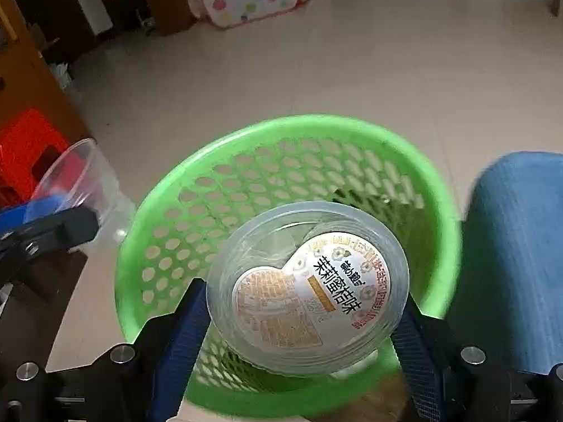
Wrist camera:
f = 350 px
**Estimate the true distance between the basket at pixel (271, 163) and the blue towel-covered seat at pixel (554, 285).
[A] 11 inches [B] 5 inches**
A

**closer one? the blue towel-covered seat at pixel (554, 285) / the printed label at pixel (333, 287)
[A] the blue towel-covered seat [B] the printed label**
B

**How long does the printed label at pixel (333, 287) measure from end to end?
[A] 2 inches [B] 4 inches**
A

